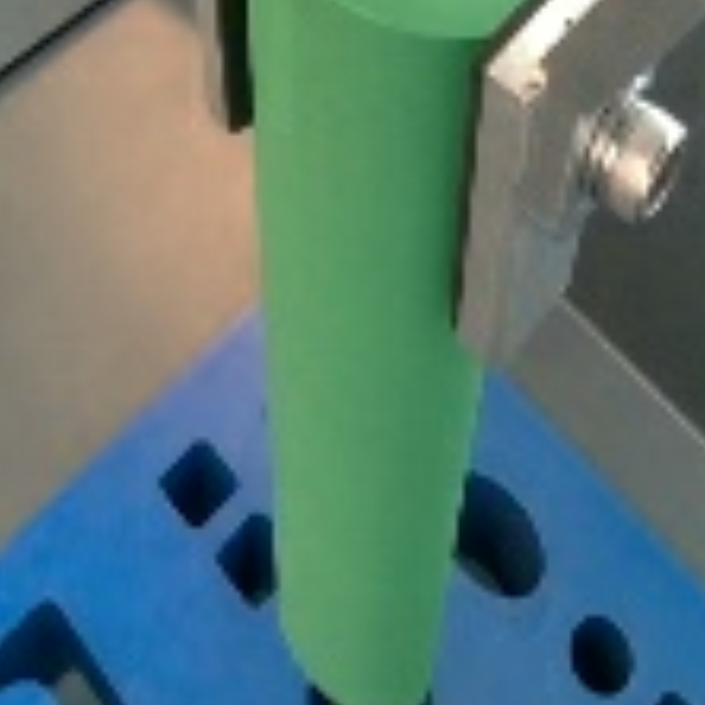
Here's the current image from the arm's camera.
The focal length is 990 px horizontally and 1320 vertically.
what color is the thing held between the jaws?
It's green.

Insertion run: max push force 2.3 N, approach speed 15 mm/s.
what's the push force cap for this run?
The push force is capped at 2.3 N.

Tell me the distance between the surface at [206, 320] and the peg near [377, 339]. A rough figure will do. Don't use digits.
Thirty-three centimetres

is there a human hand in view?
No, no hand visible

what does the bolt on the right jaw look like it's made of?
Shiny metal, probably steel

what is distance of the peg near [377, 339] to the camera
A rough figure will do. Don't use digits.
Fifteen centimetres

